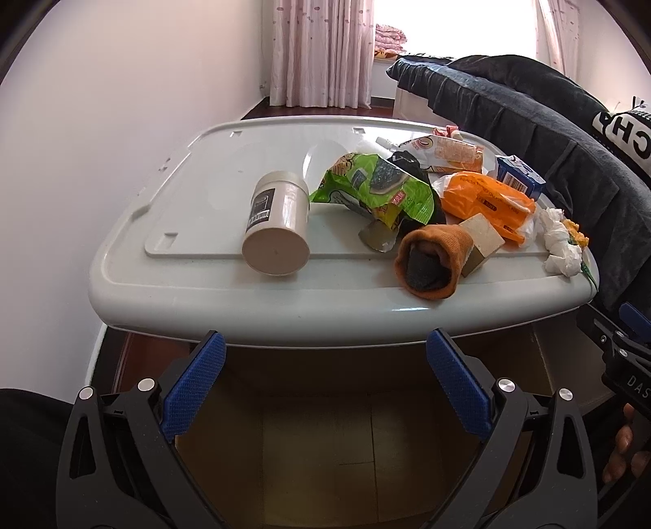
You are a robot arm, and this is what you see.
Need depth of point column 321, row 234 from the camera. 21.7 cm
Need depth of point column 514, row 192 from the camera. 20.8 cm
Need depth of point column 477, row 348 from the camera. 26.3 cm
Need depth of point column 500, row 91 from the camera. 39.2 cm
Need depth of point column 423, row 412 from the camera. 39.8 cm
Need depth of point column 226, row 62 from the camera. 90.8 cm
